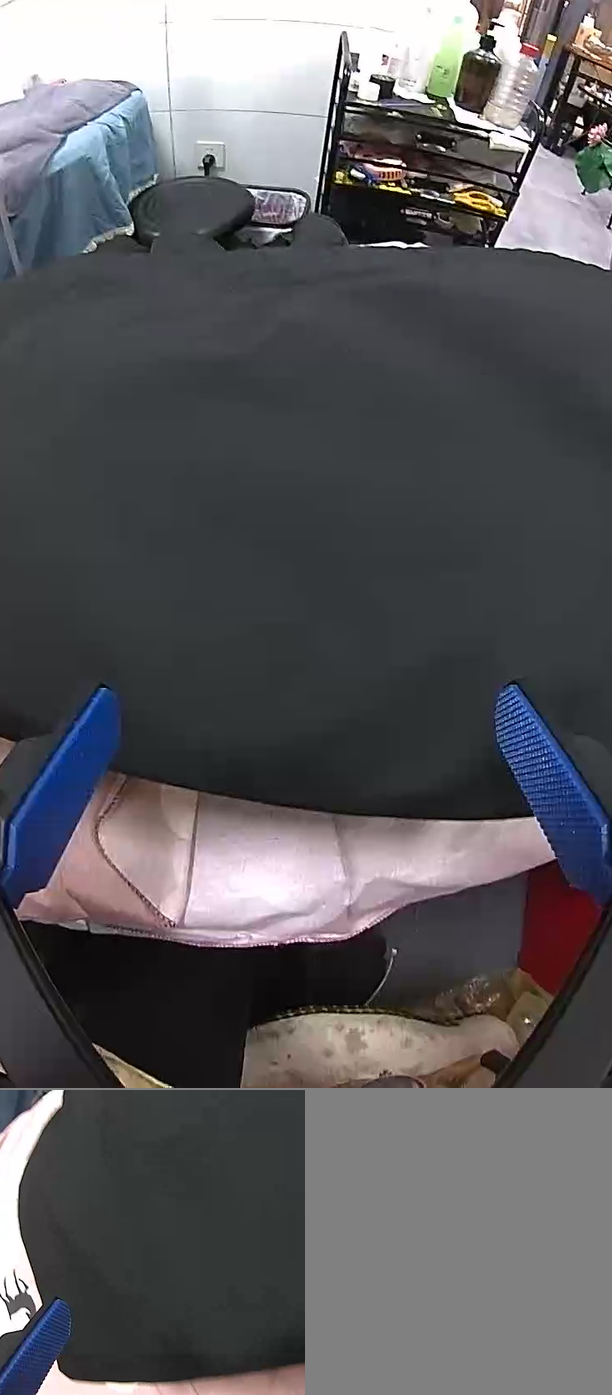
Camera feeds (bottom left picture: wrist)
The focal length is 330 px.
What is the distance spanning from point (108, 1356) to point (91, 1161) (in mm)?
139

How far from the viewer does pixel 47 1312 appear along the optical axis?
104mm

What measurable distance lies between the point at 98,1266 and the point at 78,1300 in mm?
31

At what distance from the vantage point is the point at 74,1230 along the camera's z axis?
0.733 ft

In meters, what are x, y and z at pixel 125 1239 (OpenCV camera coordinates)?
(-0.017, -0.002, 0.208)

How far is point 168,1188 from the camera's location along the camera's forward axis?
0.201 metres

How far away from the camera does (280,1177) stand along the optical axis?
17.3 centimetres

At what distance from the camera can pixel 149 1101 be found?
22.1 cm

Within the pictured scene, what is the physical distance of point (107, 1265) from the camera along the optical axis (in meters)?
0.212

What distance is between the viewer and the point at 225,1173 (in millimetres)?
187

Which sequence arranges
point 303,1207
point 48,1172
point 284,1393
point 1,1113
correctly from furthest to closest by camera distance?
point 1,1113, point 284,1393, point 48,1172, point 303,1207

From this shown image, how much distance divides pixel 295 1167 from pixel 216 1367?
13.0 cm

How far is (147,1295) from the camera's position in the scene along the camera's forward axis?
201 mm

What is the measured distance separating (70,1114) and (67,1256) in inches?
4.80

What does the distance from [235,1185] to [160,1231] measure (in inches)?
2.09

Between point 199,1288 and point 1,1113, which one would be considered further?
point 1,1113

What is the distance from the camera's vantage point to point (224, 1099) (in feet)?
0.640

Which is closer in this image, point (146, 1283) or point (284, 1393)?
point (146, 1283)

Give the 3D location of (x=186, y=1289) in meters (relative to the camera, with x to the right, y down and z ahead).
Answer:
(0.020, 0.028, 0.191)

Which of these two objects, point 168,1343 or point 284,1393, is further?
point 284,1393

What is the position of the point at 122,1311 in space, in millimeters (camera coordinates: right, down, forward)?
(-20, 45, 208)

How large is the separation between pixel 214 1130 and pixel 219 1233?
6.6cm

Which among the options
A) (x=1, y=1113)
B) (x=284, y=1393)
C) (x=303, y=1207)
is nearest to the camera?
(x=303, y=1207)
